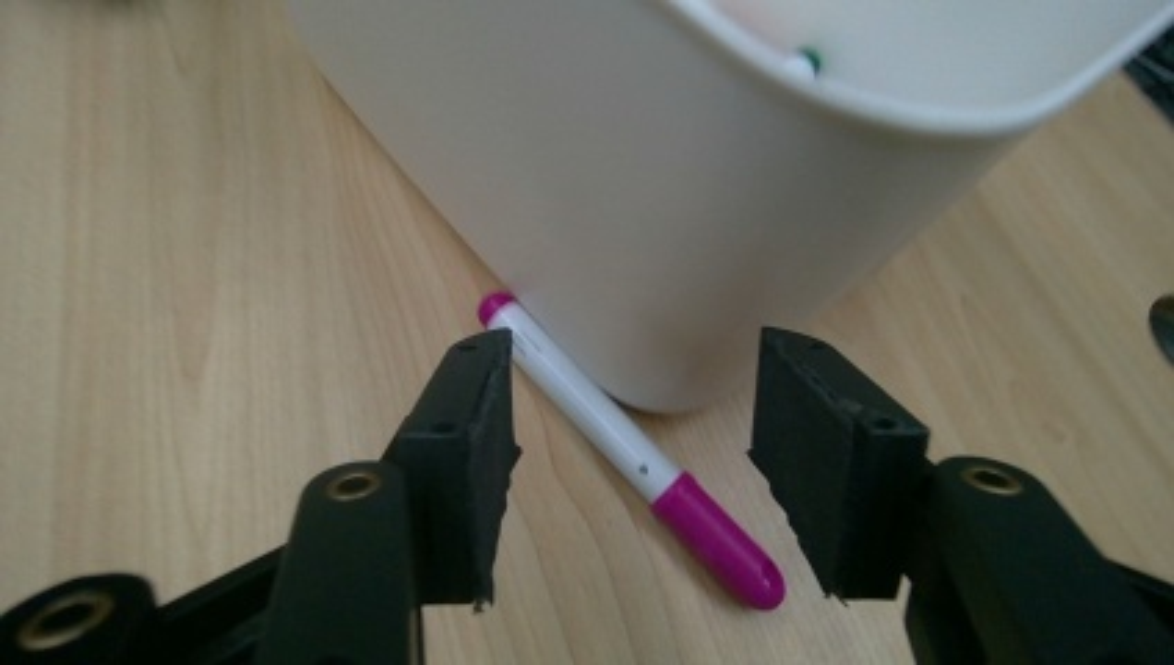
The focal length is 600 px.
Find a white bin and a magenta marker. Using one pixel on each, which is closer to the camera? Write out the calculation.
White bin: pixel (665, 181), depth: about 10.8 cm
Magenta marker: pixel (629, 453), depth: about 19.0 cm
Comparison: 10.8 < 19.0
Answer: white bin
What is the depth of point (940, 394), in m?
0.233
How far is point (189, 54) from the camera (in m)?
0.257
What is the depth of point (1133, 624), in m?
0.049
